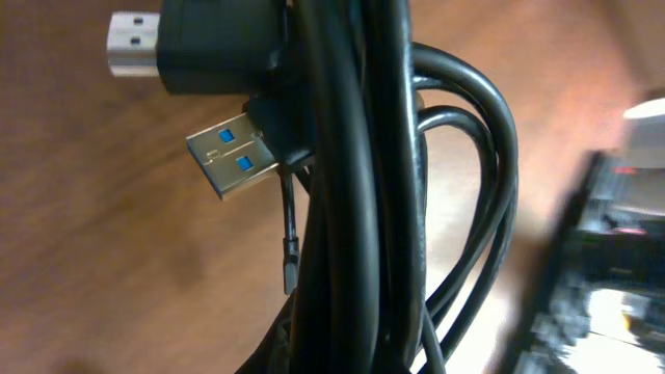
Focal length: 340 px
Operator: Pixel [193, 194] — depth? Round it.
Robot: Roughly 20 cm from the viewpoint.
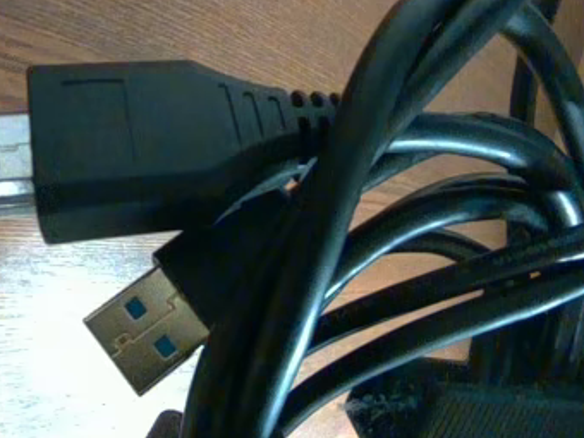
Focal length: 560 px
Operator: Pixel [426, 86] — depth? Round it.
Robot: Roughly 9 cm from the viewpoint.
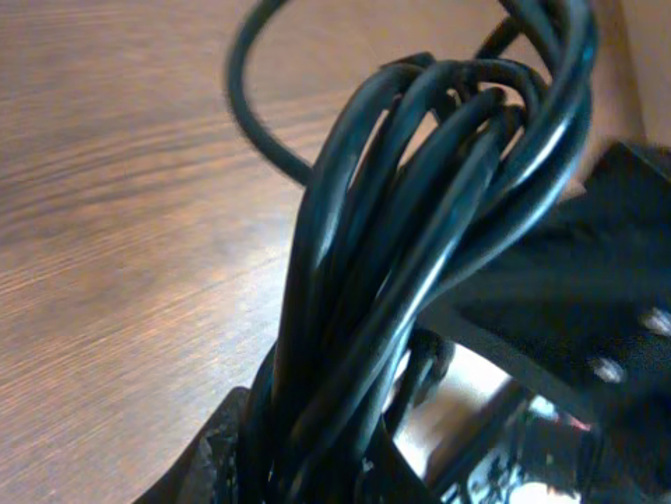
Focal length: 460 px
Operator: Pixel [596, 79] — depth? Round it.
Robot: Roughly 67 cm from the viewpoint.
